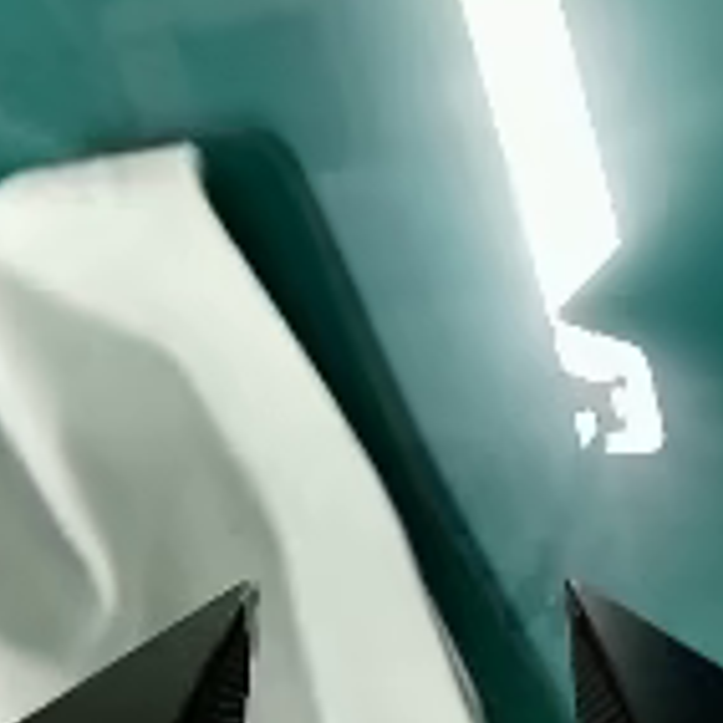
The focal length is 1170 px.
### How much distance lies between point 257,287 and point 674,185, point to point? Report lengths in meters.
Approximately 0.07 meters

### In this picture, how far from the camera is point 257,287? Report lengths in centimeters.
Approximately 20 centimeters

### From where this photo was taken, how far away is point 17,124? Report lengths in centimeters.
Approximately 22 centimeters

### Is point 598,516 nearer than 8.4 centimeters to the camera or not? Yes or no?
No

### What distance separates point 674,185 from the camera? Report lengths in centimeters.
Approximately 17 centimeters

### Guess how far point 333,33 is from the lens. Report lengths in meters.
Approximately 0.19 meters

